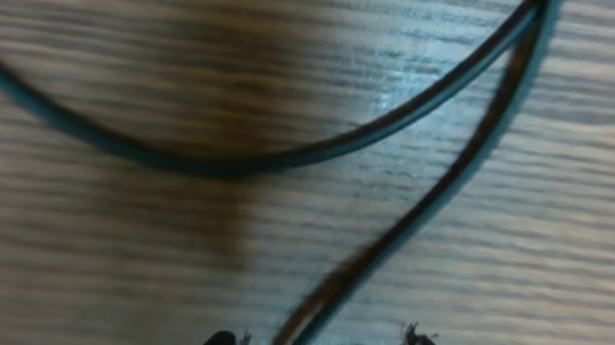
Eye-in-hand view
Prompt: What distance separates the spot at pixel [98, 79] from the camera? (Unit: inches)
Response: 4.1 inches

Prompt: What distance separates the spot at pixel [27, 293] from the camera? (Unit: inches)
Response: 4.5 inches

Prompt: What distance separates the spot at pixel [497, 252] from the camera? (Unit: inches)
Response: 4.5 inches

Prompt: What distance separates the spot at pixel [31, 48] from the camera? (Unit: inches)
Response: 4.1 inches

